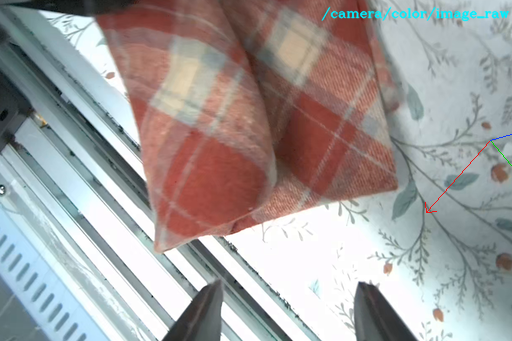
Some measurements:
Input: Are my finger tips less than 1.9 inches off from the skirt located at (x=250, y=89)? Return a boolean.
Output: false
